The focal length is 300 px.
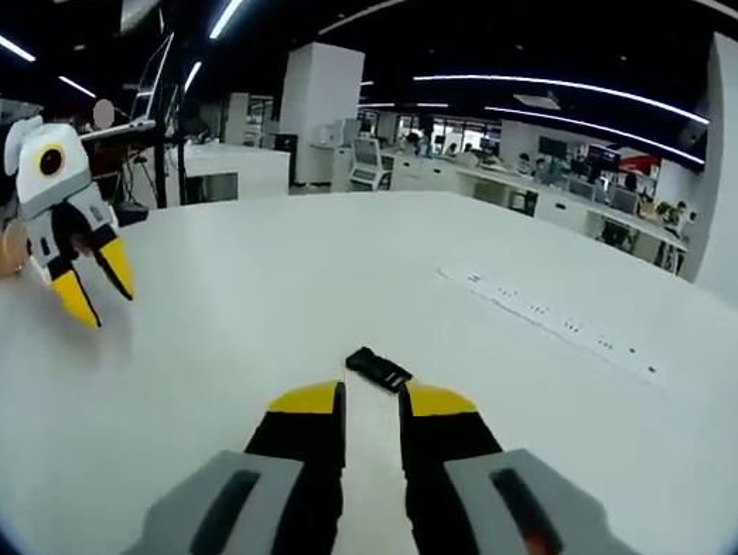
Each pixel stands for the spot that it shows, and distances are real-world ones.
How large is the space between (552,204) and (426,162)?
1.327 metres

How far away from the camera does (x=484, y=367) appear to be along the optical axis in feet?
0.688

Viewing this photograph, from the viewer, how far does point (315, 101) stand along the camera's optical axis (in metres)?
3.947

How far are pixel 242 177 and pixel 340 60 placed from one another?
3.341 metres

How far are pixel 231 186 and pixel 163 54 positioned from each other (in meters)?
1.521

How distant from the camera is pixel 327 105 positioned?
13.364 ft

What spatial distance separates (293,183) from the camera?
4453 mm

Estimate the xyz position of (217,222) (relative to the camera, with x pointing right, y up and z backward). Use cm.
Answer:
(-25.4, 8.8, -44.7)

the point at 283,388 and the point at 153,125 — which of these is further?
the point at 153,125

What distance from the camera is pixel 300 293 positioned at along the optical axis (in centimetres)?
28.6

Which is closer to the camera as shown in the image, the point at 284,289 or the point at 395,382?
the point at 395,382

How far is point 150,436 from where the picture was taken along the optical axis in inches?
4.73

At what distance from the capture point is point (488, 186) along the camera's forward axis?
2.764 meters

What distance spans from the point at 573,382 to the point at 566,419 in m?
0.046

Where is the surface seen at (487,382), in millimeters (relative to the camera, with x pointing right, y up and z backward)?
(84, -77, -194)

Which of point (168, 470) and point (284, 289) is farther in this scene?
point (284, 289)

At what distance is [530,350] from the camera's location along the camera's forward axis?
0.231m

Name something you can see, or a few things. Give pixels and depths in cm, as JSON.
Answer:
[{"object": "white table", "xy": [279, 286], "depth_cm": 29.2}, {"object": "small black plastic buckle", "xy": [378, 368], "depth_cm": 18.9}]
